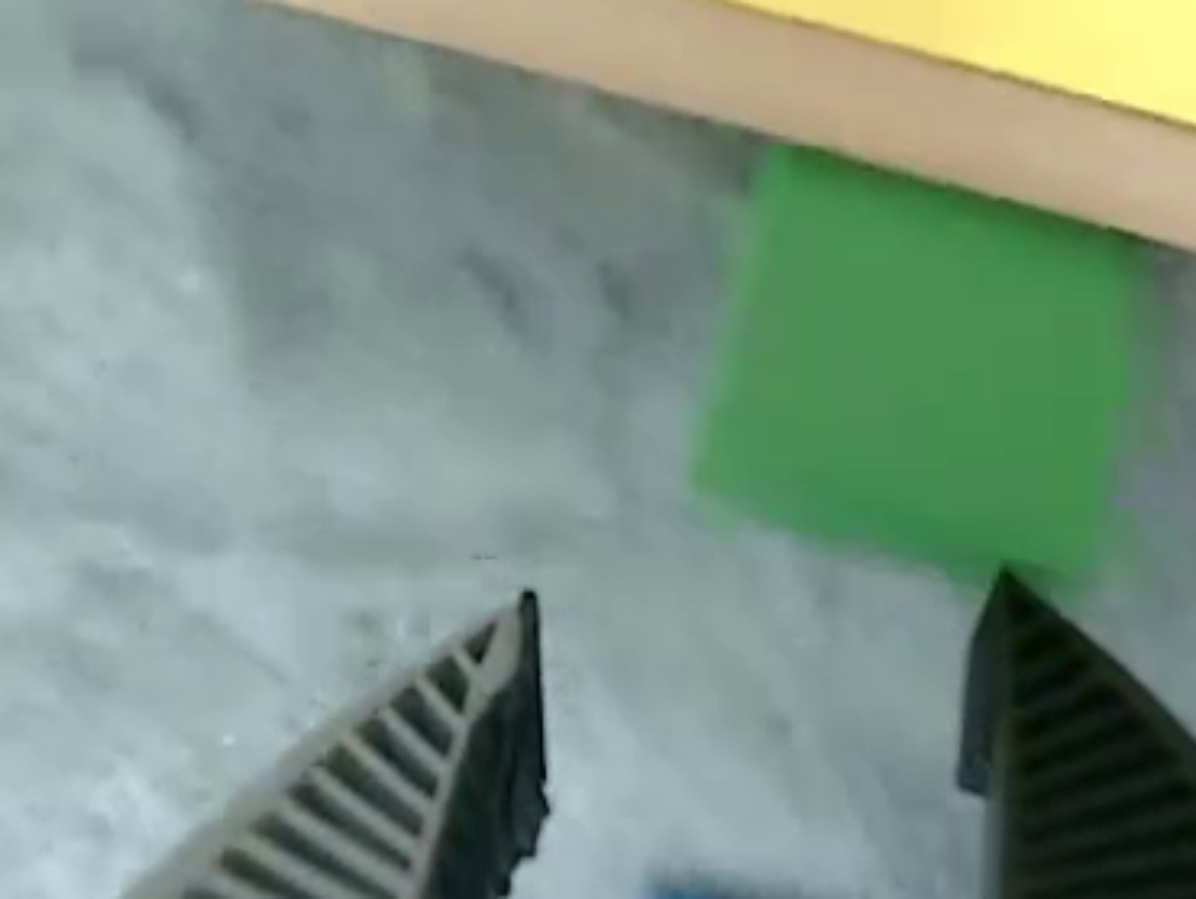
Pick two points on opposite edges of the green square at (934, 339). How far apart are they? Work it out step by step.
True span ≈ 3.2 cm
Edge pixels: (878, 548), (973, 199)
Span in pixels = √((973 - 878)² + (548 - 199)²) = 362 px
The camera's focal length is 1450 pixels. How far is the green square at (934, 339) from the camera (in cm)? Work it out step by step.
Distance from the camera = focal length · true span / span in pixels = 1450 · 3.2 / 362 = 12.8 cm
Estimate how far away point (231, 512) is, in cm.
14.9
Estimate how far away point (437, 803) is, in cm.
10.0
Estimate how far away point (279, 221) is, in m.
0.138
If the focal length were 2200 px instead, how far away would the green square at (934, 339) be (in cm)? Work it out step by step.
Distance from the camera = focal length · true span / span in pixels = 2200 · 3.2 / 362 = 19.4 cm
